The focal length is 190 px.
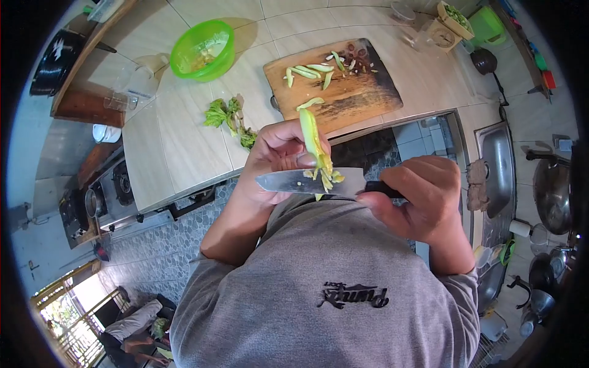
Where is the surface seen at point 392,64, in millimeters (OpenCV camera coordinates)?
(335, -426, 485)

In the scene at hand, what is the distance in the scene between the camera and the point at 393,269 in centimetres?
18.3

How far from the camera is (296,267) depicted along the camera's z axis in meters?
0.191

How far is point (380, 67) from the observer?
0.484 m

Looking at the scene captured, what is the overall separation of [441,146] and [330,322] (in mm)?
1746

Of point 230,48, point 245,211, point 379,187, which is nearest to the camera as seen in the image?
point 379,187

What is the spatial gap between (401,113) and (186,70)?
0.739 m

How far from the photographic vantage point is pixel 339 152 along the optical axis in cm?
136.1

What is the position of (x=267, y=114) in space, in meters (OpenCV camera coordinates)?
(-0.084, -0.221, 0.532)

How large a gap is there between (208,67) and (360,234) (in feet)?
1.801

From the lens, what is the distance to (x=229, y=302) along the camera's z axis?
0.168m

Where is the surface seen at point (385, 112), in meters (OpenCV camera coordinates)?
(0.281, -0.234, 0.509)

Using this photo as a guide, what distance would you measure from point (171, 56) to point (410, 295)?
796 millimetres

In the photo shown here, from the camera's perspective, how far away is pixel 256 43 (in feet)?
1.644

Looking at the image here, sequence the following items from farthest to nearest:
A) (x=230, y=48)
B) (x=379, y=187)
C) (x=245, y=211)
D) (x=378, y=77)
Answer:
(x=378, y=77)
(x=230, y=48)
(x=245, y=211)
(x=379, y=187)

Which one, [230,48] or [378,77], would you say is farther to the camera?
[378,77]

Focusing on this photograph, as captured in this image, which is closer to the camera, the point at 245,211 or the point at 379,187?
the point at 379,187

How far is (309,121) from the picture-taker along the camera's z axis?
143mm

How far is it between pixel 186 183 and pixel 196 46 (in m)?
0.503

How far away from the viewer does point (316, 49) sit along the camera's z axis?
475mm

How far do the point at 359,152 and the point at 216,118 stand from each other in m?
1.135

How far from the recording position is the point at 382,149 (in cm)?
135.7
